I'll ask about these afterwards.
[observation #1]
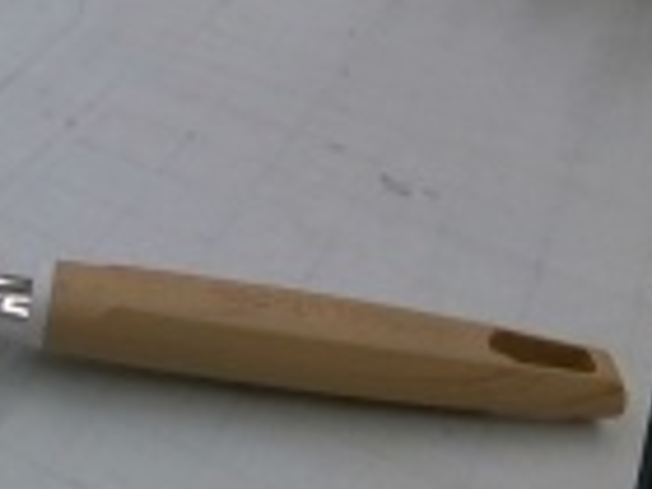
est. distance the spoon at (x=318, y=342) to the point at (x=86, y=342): 4.7 cm
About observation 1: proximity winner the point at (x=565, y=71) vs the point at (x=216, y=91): the point at (x=216, y=91)
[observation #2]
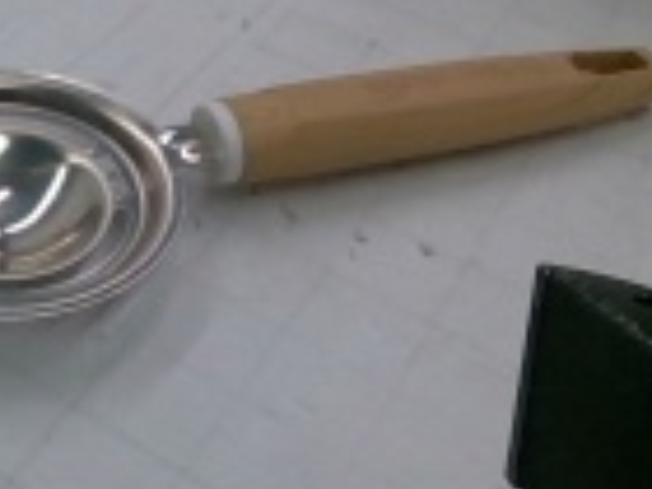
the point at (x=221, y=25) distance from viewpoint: 27.2 cm
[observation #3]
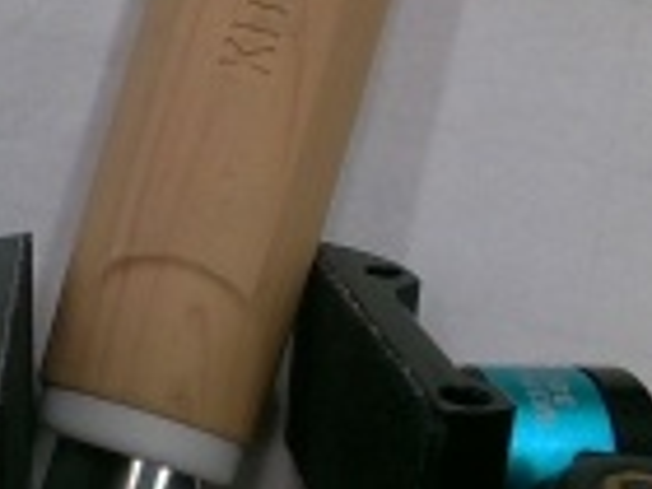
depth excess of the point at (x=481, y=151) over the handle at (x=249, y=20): 3.3 cm
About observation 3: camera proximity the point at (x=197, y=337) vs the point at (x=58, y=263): the point at (x=197, y=337)
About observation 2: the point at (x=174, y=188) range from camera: 21.1 cm
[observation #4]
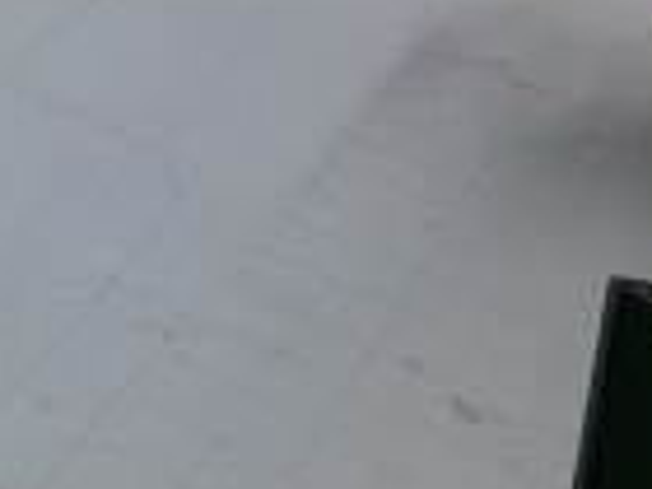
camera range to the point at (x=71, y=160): 35.9 cm
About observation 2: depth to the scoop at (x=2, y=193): 20.0 cm
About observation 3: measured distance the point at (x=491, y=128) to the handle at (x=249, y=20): 4.2 cm
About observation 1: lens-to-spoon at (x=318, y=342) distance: 21.0 cm
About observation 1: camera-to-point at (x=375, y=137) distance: 30.2 cm
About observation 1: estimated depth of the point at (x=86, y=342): 19.9 cm
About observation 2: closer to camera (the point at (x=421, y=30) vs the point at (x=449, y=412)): the point at (x=449, y=412)
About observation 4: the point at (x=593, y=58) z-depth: 48.8 cm
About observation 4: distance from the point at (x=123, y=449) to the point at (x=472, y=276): 14.1 cm
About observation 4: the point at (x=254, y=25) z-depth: 45.5 cm
